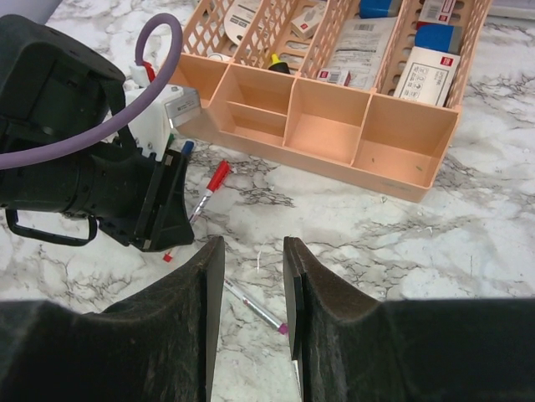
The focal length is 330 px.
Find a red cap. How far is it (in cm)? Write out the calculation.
Location: (223, 169)
Endpoints: (211, 191), (227, 162)
Apparent size = √((227 − 211)² + (191 − 162)²) = 33 px
Physical size ≈ 4.1 cm
Distance from the camera = focal length × physical size / apparent size = 330 × 4.1 / 33 = 41.0 cm
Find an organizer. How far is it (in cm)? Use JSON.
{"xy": [372, 140], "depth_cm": 39.5}
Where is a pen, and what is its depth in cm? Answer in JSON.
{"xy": [236, 291], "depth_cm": 35.9}
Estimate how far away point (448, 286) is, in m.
0.334
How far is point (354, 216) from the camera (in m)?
0.374
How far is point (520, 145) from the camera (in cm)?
37.1
